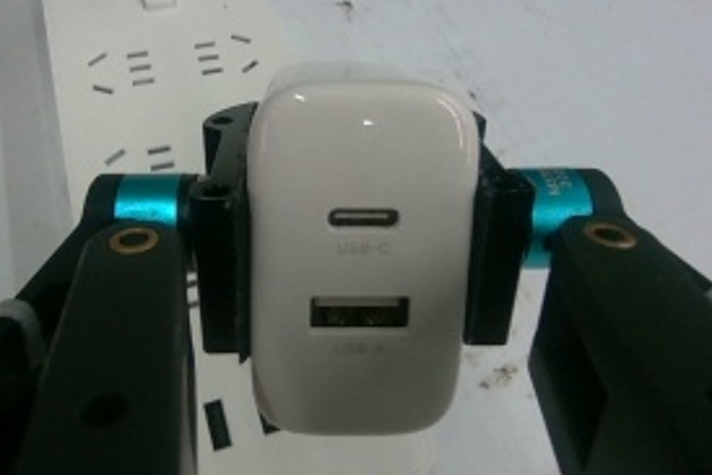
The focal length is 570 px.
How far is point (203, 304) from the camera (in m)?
0.090
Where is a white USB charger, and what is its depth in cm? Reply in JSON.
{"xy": [357, 247], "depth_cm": 8.7}
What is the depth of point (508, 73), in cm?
27.1
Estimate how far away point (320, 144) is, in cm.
8.4
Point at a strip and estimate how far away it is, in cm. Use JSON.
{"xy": [133, 40], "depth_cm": 21.2}
